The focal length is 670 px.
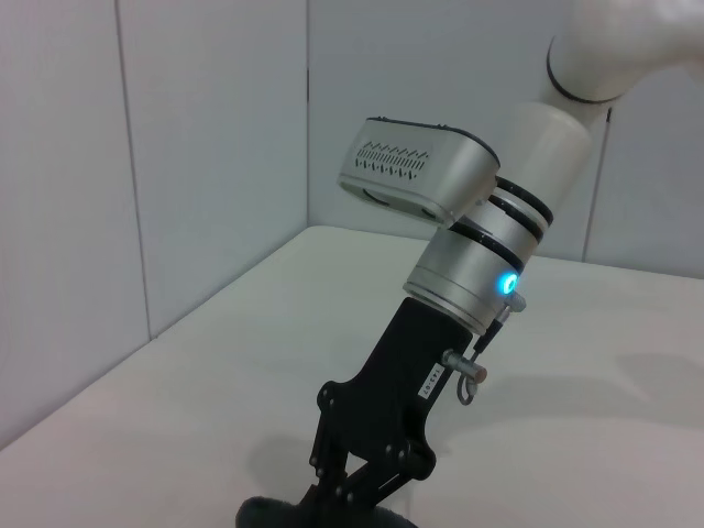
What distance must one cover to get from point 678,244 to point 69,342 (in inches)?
28.28

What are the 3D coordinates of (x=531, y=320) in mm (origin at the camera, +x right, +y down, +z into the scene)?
(205, 59, 738)

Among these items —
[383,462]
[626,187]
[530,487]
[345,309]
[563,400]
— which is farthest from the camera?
[626,187]

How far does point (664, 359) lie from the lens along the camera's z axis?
2.202 feet

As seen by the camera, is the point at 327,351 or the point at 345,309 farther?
the point at 345,309

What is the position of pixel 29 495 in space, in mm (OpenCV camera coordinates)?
(-217, 158, 466)

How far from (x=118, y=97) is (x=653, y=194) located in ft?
2.092

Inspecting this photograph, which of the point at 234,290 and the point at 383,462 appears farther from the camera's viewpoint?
the point at 234,290

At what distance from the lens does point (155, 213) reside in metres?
0.643

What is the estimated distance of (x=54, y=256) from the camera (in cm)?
53.0

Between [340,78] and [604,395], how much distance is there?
53.3cm

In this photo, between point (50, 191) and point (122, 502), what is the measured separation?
0.236 metres

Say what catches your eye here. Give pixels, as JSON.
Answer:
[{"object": "rag", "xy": [323, 517]}]

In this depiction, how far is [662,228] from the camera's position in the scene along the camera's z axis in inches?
33.57

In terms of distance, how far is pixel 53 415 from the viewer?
550 millimetres

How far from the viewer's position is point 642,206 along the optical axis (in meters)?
0.849

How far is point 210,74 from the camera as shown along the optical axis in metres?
0.691

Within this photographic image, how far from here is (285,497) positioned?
1.545 feet
